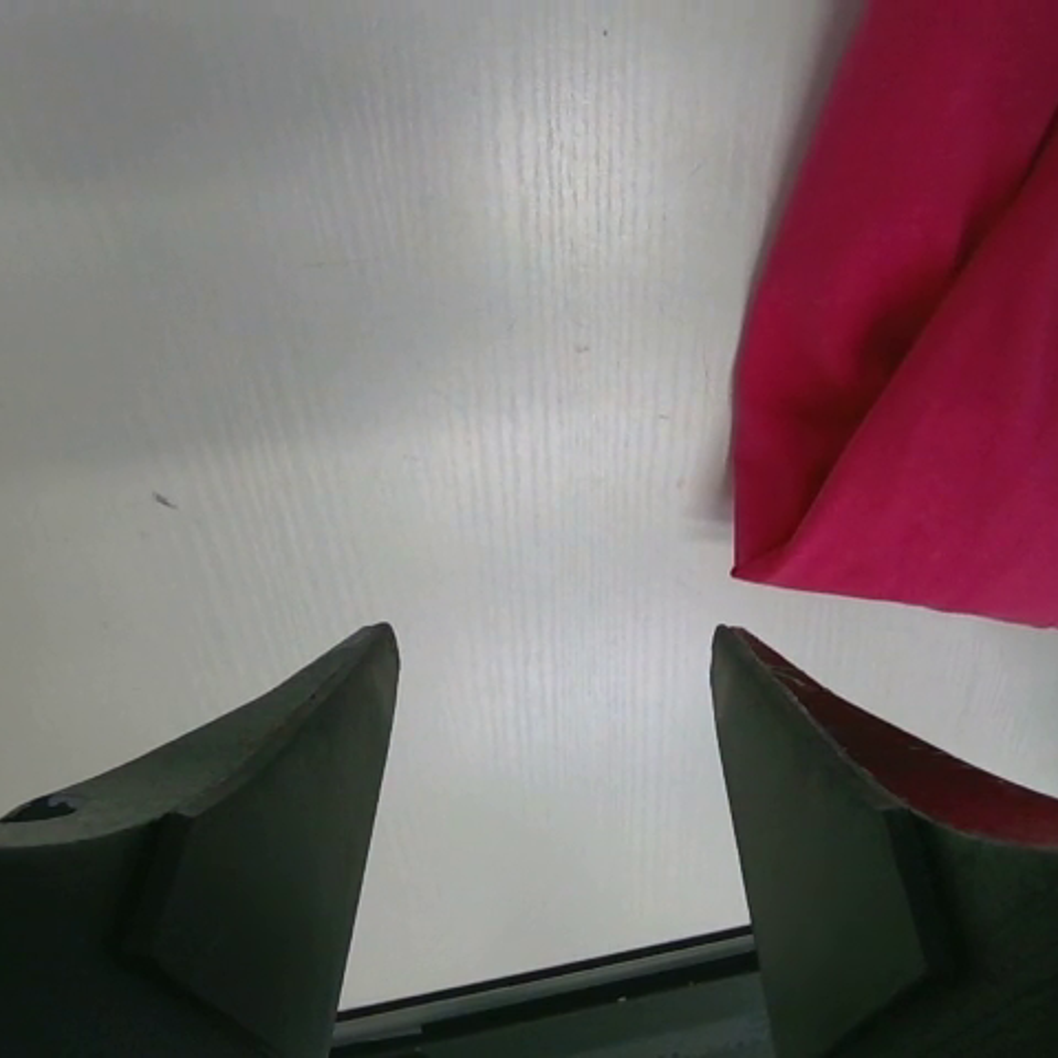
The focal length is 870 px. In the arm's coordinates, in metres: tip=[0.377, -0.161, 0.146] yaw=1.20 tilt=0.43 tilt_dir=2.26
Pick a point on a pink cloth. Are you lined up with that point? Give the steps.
Pink cloth: pixel (999, 380)
Where the gripper would land: (461, 393)
Error right in the image ≈ 0.144 m
Error up in the image ≈ 0.011 m
Image right, in the arm's axes = (cos(yaw), sin(yaw)) = (cos(1.20), sin(1.20)) = (0.362, 0.932)
Image up, in the arm's axes = (-sin(yaw), cos(yaw)) = (-0.932, 0.362)
Move = error right × image right + error up × image up = 0.144 × (0.362, 0.932) + 0.011 × (-0.932, 0.362) = (0.042, 0.138) m
Goal = tip + move = (0.377, -0.161) + (0.042, 0.138) = (0.419, -0.023) m
Length of the move = √(0.042² + 0.138²) = 0.144 m
Lined up (within 0.02 m)? 0.144 ≥ 0.02, so no
